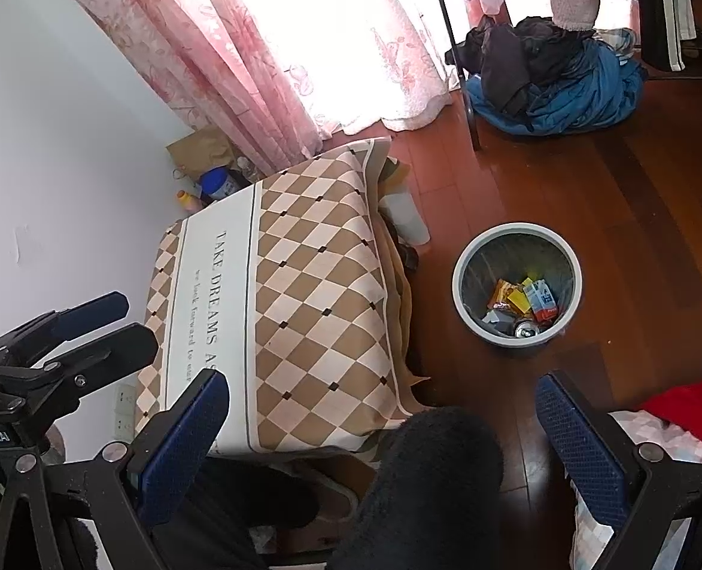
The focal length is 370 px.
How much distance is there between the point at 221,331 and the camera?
640 millimetres

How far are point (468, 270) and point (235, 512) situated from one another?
2.008 feet

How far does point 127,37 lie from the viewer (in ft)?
2.539

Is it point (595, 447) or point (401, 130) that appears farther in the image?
point (401, 130)

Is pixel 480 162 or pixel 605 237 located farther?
pixel 480 162

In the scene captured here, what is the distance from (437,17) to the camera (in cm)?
95.3

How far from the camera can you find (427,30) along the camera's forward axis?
98.9cm

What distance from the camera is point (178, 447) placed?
0.082 meters

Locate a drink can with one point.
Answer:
[526,331]

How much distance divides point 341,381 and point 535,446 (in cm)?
51.2

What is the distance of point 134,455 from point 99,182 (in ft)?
4.099

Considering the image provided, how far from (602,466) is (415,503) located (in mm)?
324

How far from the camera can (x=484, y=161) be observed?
3.467 feet

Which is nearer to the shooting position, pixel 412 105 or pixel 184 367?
pixel 184 367

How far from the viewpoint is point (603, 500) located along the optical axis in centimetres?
6.2

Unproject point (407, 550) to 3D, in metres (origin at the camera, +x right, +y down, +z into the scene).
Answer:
(0.050, 0.269, 0.300)

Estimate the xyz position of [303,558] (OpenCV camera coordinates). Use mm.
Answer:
(-84, 428, 460)

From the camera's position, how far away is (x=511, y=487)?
0.676 m
